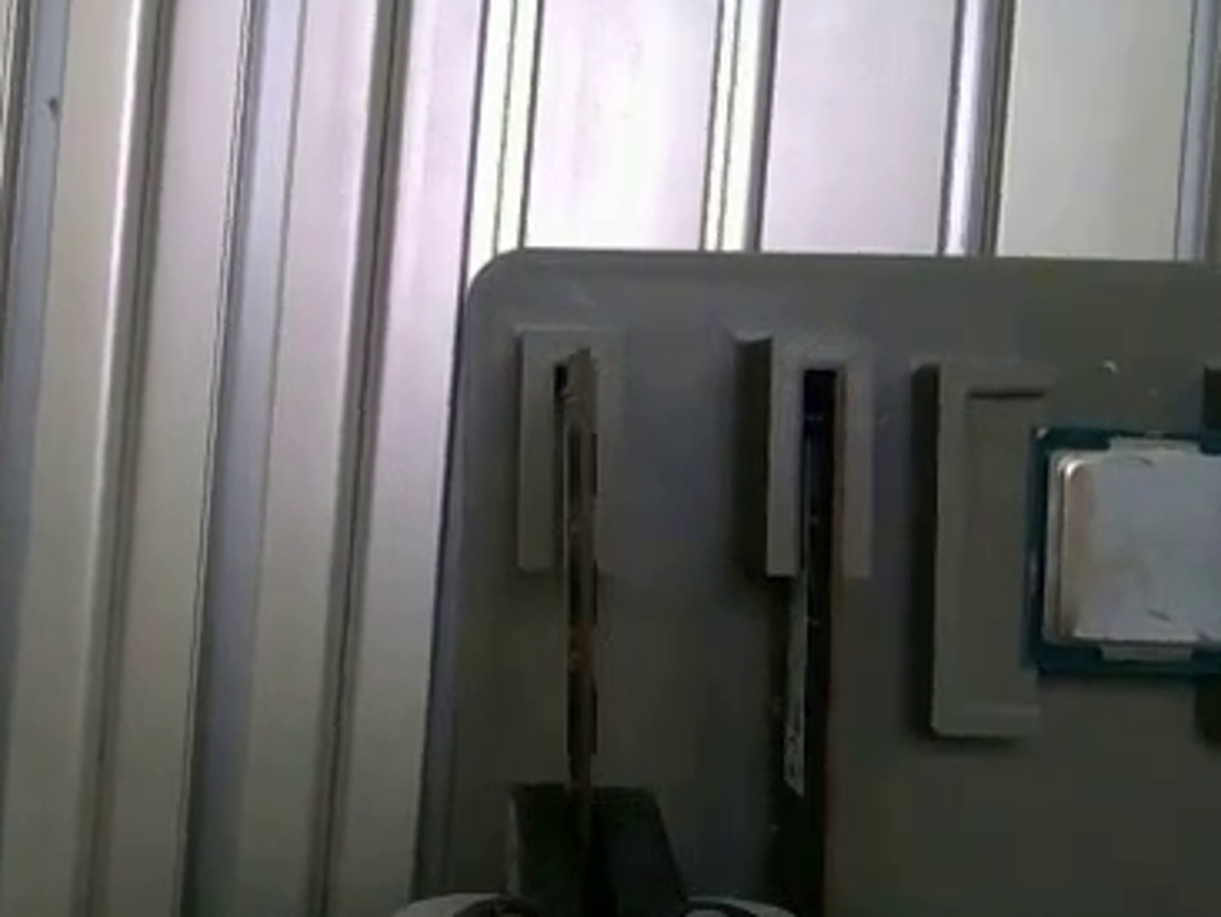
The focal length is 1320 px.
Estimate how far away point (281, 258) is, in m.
0.220
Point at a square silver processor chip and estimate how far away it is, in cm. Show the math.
Location: (1155, 521)
Edges: (1147, 651), (1155, 437)
Size in pixels = √((1155 - 1147)² + (651 - 437)²) = 214 px
Actual size ≈ 3.2 cm
Depth = focal length · actual size / size in pixels = 1320 · 3.2 / 214 = 19.7 cm
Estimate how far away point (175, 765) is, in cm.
22.0
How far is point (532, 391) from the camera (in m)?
0.202
